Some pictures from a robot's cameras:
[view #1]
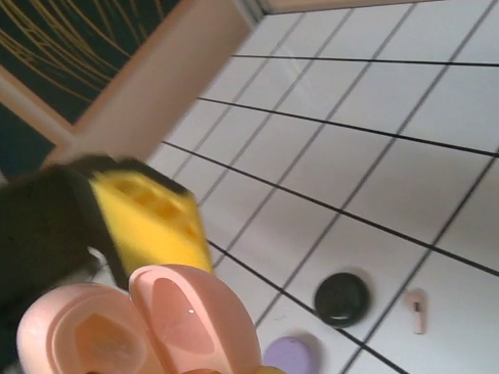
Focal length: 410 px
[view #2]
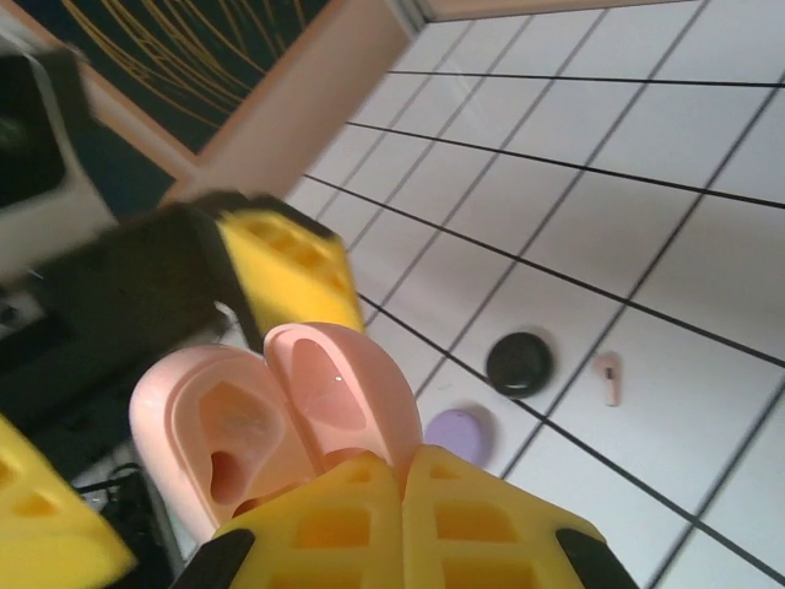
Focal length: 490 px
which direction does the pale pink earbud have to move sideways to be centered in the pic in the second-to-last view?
left
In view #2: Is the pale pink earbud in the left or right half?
right
